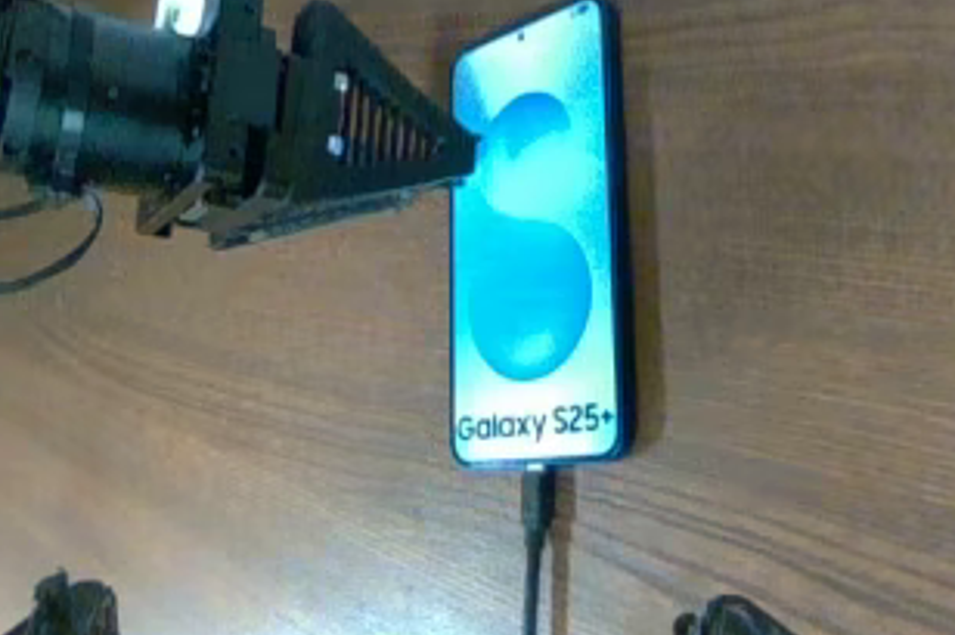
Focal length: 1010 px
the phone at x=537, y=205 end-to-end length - 0.161 m
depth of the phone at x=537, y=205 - 0.351 m
